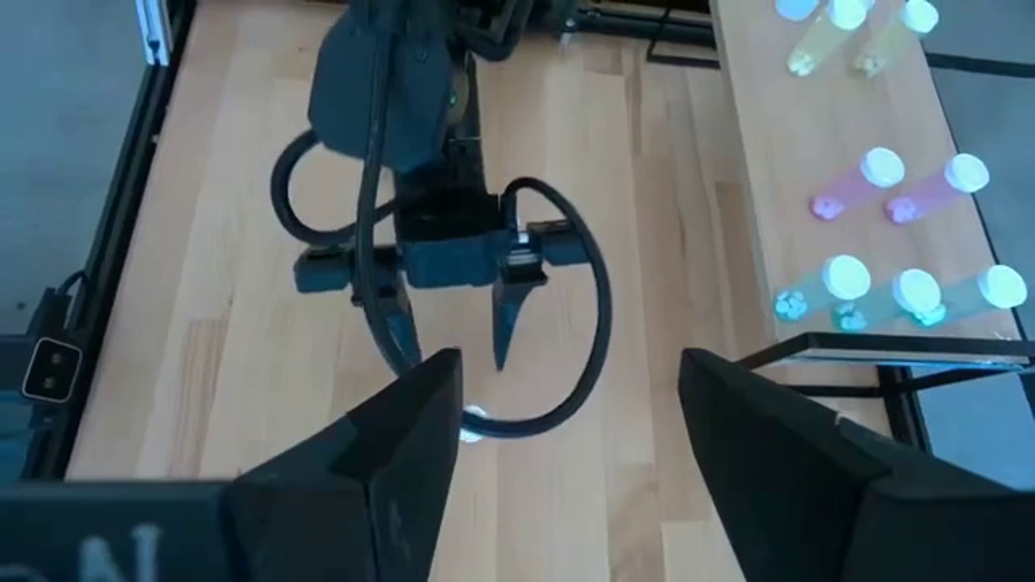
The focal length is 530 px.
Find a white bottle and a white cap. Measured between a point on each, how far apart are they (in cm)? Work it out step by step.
White bottle: at (817, 50), depth: about 42.5 cm
White cap: at (846, 274), depth: about 31.2 cm
Difference across the image: about 19.2 cm
Depth difference = 42.5 - 31.2 = 11.3 cm
Total distance = sqrt(difference across the image^2 + depth difference^2) = sqrt(19.2^2 + 11.3^2) = 22.3 cm
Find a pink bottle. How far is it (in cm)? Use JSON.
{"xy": [954, 183], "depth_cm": 35.4}
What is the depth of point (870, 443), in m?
0.067
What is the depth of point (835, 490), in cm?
6.1
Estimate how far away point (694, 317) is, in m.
0.518
